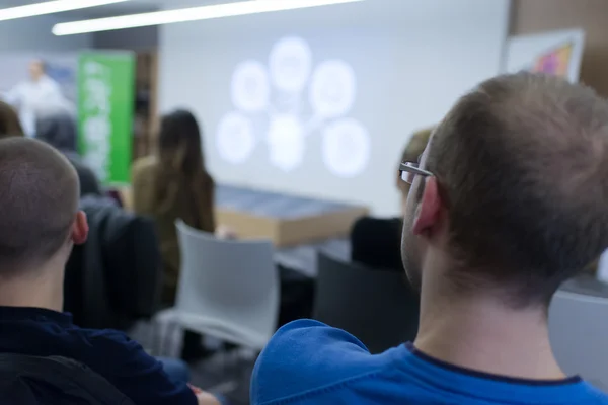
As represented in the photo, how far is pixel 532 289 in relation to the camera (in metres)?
0.56

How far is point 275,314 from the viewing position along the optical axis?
2.17 m

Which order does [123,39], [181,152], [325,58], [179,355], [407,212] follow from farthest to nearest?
[123,39] > [325,58] > [179,355] > [181,152] > [407,212]

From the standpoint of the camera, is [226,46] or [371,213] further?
[226,46]

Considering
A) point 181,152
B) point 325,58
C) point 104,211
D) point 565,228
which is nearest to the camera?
point 565,228

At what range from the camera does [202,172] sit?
2.55m

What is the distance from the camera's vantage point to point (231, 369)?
2926 mm

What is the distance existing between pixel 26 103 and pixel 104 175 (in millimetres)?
1055

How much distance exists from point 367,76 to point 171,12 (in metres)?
1.83

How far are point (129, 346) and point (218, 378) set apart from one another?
6.34 ft

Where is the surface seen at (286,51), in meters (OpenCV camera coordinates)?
(-0.16, -1.40, 5.59)

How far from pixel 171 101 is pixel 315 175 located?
2237 millimetres

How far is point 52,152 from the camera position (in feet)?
3.59

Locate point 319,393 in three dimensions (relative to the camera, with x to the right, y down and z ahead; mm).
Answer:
(15, 187, 593)

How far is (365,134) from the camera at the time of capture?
16.7 ft

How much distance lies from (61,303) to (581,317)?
1.06 meters

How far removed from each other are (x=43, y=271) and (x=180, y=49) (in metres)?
5.94

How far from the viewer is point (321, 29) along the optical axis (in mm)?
5324

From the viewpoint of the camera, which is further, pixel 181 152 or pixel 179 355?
pixel 179 355

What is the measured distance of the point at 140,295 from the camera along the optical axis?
1932mm

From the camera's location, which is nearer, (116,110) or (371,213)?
(371,213)

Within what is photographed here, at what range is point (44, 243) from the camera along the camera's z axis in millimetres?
1024

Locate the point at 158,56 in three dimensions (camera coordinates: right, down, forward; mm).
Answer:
(-1778, -1790, 7383)
